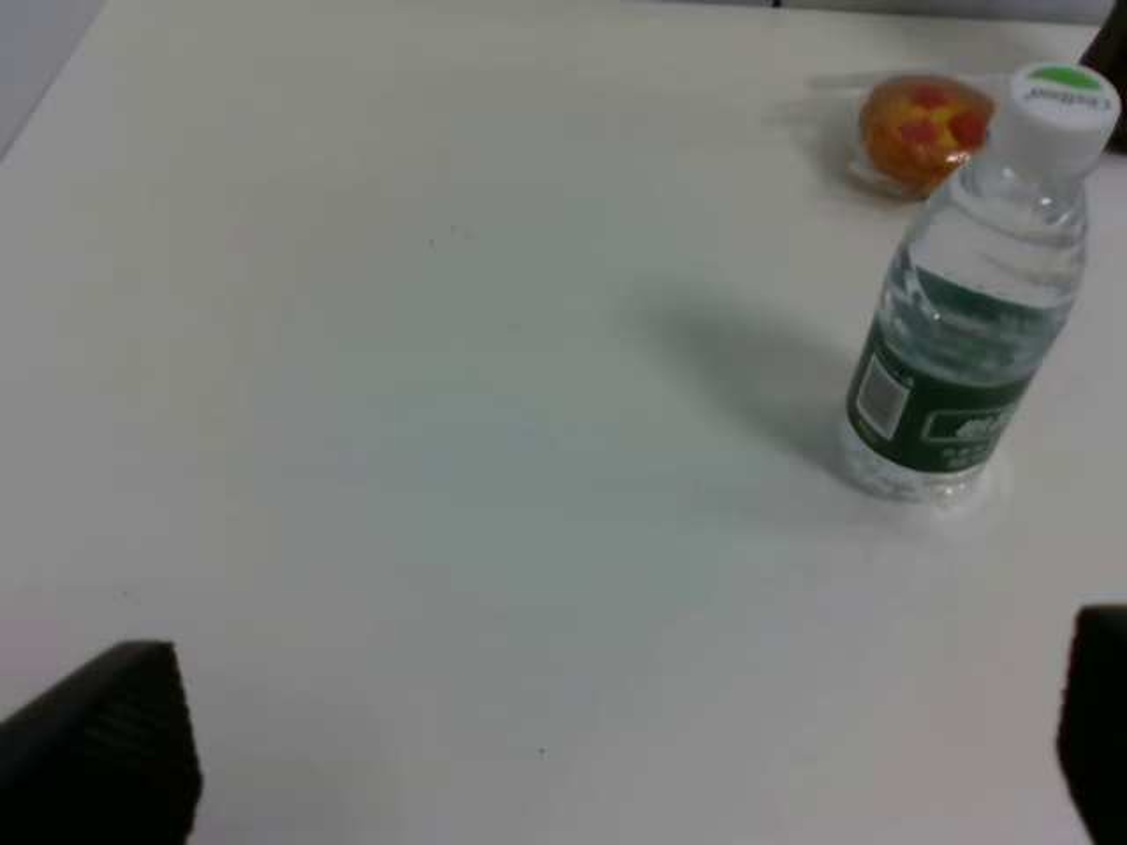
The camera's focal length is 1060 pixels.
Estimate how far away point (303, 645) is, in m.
0.39
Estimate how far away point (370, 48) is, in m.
0.61
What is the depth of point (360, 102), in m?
0.58
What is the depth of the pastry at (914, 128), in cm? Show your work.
Physical size ≈ 6.2 cm
Opposite edges: (874, 169), (961, 82)
Size in pixels = √((961 - 874)² + (169 - 82)²) = 123 px
Distance = focal length × physical size / size in pixels = 1060 × 6.2 / 123 = 53.4 cm
